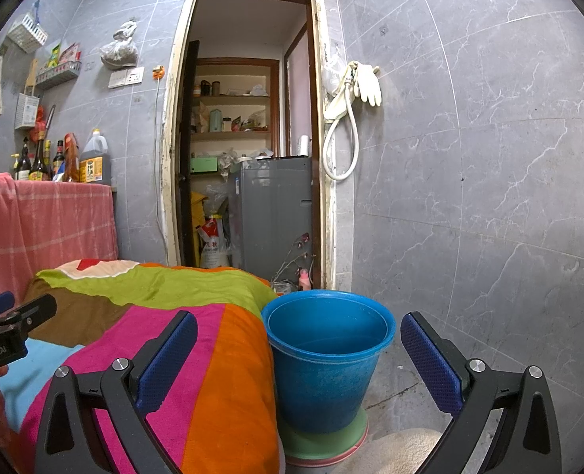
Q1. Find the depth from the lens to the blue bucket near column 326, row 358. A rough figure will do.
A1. 33 cm

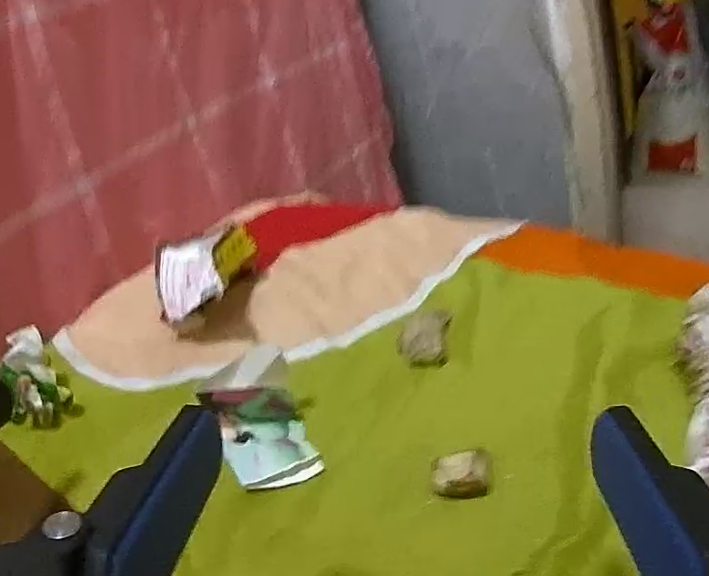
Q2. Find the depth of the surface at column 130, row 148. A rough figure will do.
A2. 32 cm

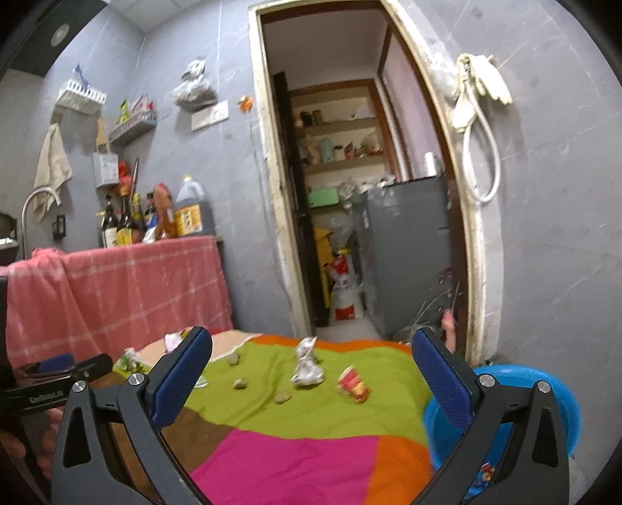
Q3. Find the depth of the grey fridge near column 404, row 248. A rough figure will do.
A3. 111 cm

